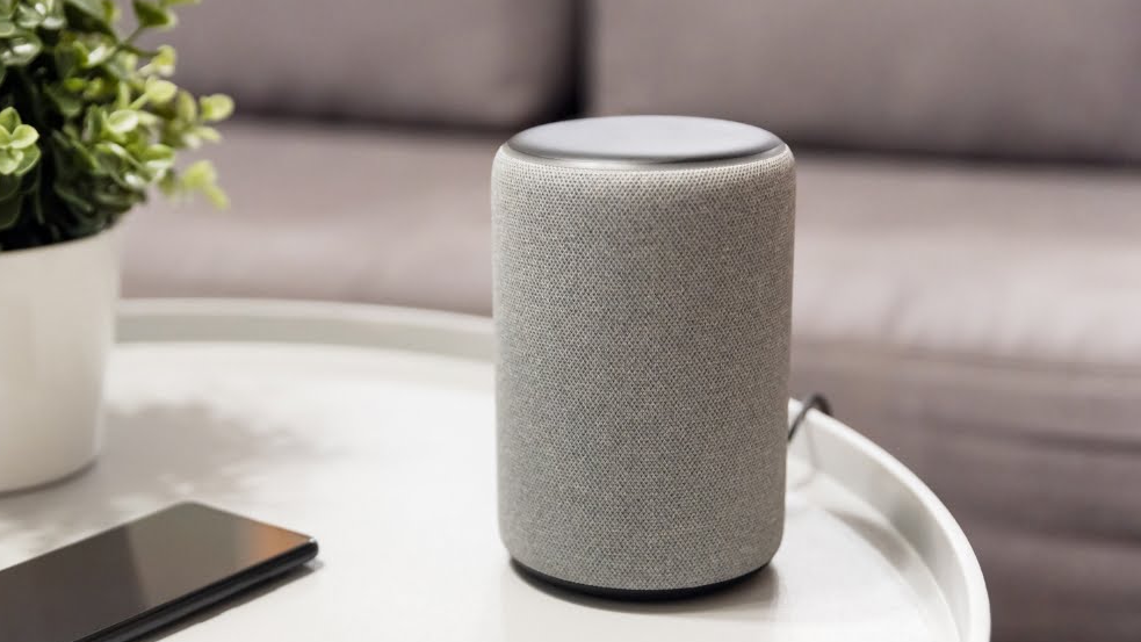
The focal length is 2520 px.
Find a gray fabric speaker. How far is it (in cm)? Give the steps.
Position in the image: (640, 351)
Endpoints: (640, 593), (644, 116)
Span in the image = √((644 - 640)² + (593 - 116)²) = 477 px
Actual span ≈ 15.1 cm
Distance = focal length × actual span / span in the image = 2520 × 15.1 / 477 = 79.8 cm
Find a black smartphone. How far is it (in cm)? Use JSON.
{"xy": [70, 603], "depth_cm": 82.3}
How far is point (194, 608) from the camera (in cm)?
82.9
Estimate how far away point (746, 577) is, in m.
0.84
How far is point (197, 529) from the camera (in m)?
0.88
